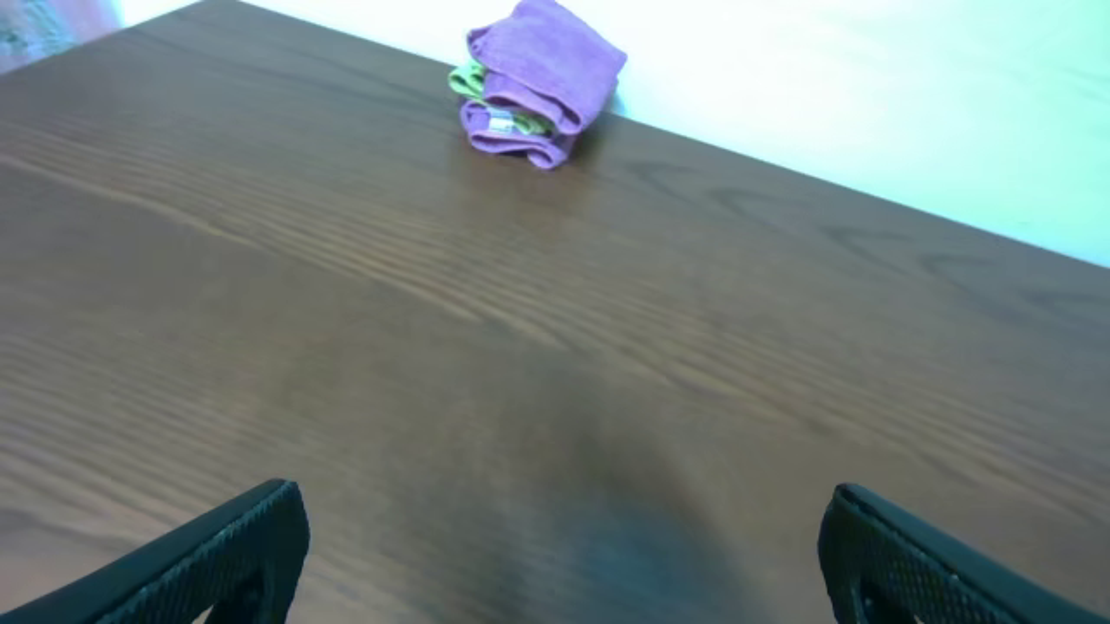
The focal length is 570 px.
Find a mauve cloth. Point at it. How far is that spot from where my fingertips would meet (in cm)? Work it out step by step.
Where the fingertips would meet: at (554, 511), depth ≈ 9.5 cm
Mauve cloth: at (545, 149), depth ≈ 50.0 cm
Forward = object depth - fingertip depth = 50.0 - 9.5 = 40.5 cm
Right of the fingertips ≈ -1.2 cm
Down from the fingertips ≈ -17.8 cm
Distance = √(forward² + right² + down²) = √(40.5² + (-1.2)² + (-17.8)²) = 44.3 cm
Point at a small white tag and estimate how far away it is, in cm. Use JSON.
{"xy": [503, 123], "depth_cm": 49.2}
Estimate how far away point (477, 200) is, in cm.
46.3
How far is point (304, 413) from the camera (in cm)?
30.3
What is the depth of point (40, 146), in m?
0.411
